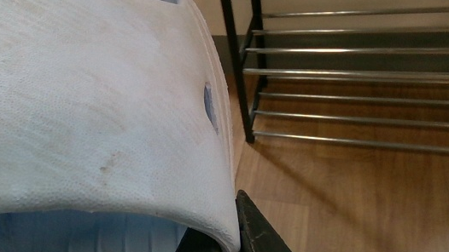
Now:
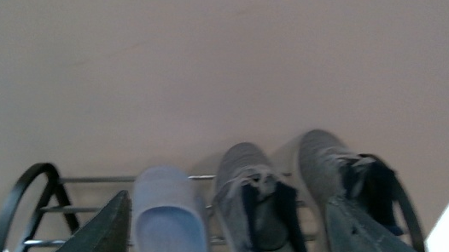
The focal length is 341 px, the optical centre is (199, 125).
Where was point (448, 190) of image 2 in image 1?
out of view
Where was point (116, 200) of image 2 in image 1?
on the gripper
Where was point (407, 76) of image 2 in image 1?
out of view
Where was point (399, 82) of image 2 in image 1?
out of view
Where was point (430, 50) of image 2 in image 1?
out of view
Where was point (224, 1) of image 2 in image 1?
out of view
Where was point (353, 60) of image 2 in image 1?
out of view
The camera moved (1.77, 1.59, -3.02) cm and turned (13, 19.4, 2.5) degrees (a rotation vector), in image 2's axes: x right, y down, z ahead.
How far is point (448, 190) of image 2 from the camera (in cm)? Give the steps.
Match in image 1: out of view, so can't triangulate
Estimated depth ≈ 59.9 cm
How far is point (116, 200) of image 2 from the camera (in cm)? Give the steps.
Match in image 1: it moves with the camera, so can't triangulate
Estimated depth ≈ 9.1 cm
